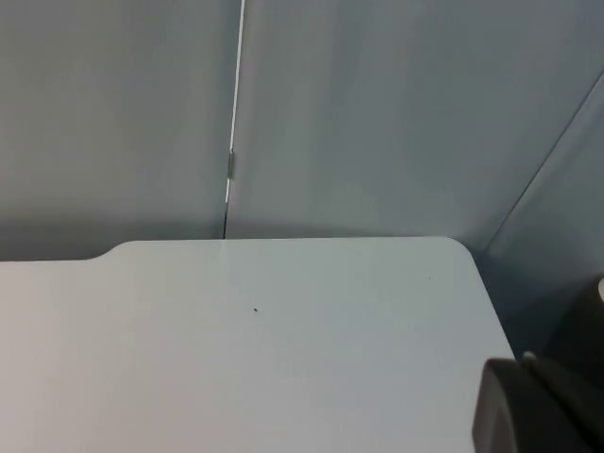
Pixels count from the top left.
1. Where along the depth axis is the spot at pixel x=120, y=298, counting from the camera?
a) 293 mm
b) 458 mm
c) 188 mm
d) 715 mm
d
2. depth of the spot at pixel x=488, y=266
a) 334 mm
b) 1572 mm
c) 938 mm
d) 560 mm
c
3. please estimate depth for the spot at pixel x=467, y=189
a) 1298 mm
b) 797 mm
b
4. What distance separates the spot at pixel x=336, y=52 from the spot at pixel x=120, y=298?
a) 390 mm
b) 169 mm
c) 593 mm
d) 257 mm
a
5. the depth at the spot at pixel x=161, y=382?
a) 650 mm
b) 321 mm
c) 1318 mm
a
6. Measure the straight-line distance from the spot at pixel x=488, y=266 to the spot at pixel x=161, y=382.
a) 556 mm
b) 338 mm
a
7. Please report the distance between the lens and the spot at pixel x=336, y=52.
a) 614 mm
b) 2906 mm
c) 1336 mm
a
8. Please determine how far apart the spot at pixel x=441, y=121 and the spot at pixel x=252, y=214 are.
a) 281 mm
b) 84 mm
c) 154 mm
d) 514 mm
a
